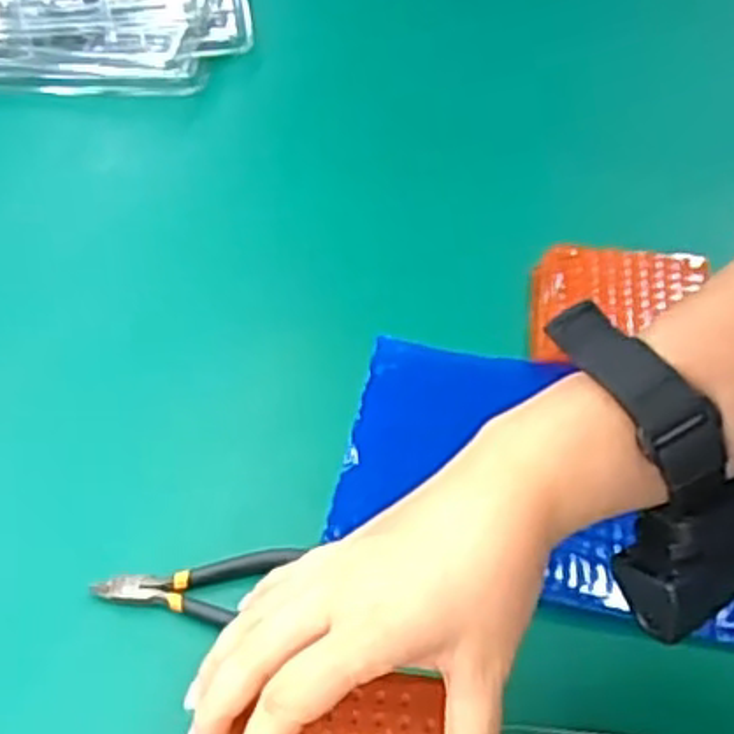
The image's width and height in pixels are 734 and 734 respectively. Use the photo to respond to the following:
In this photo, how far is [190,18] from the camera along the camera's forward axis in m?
0.72

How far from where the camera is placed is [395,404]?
545 mm

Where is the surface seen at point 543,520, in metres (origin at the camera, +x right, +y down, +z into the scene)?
(0.059, 0.052, 0.341)

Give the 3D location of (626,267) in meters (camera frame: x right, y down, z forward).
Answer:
(0.148, -0.057, 0.593)

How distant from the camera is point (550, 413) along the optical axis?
360 mm

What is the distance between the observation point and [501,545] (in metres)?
0.34

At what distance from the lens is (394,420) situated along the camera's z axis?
1.774ft

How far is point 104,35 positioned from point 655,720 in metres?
0.58

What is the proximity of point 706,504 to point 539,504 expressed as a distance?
6.1 centimetres

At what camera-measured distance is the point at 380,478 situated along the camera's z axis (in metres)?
0.52

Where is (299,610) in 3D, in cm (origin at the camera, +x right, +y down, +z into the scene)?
(-2.4, 8.6, 35.1)

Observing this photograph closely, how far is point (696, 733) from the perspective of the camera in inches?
16.80

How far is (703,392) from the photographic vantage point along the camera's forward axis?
0.35m

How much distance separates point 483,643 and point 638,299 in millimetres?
300

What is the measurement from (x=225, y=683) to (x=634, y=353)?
0.604 ft

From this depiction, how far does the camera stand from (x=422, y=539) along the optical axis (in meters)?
0.35
